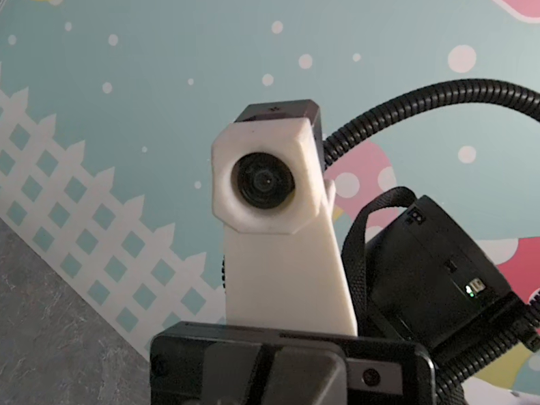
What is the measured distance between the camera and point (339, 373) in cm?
14.7

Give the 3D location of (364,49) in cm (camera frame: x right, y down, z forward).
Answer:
(11.6, -18.3, 59.3)

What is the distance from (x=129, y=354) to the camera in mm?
631

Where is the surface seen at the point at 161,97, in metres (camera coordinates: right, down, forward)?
(-0.157, -0.141, 0.630)

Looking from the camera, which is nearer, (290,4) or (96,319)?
(290,4)

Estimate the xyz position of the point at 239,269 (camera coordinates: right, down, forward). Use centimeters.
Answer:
(-1.2, 2.3, 17.2)

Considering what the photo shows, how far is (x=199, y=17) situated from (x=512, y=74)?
393 millimetres

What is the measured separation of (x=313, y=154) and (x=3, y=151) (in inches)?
26.94

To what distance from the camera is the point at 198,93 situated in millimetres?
623

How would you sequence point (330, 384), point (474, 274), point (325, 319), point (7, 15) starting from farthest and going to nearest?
point (7, 15), point (474, 274), point (325, 319), point (330, 384)

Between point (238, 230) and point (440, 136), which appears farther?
point (440, 136)

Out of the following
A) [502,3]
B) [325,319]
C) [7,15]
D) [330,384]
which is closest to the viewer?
[330,384]

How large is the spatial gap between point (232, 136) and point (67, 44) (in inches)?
23.63

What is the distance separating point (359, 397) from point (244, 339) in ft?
0.138

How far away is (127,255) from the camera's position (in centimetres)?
67.7

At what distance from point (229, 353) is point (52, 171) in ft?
2.008

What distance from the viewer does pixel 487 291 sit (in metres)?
0.221

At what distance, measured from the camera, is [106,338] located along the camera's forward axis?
2.036 ft

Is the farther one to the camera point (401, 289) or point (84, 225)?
point (84, 225)

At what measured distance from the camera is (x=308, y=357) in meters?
0.152

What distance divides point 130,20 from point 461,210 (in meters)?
0.500

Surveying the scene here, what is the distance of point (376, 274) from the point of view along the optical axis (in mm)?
243

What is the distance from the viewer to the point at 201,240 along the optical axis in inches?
26.00
